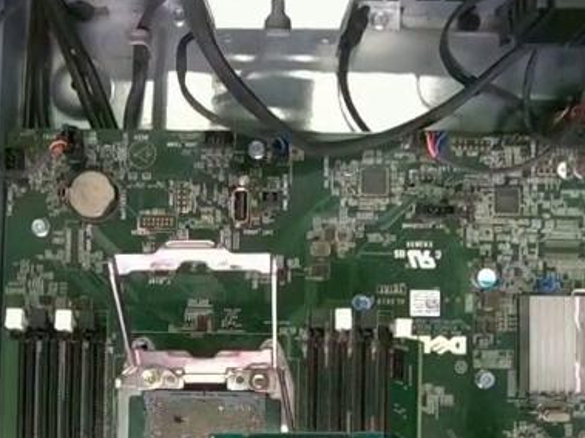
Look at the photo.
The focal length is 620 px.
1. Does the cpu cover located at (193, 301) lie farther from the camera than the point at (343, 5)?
Yes
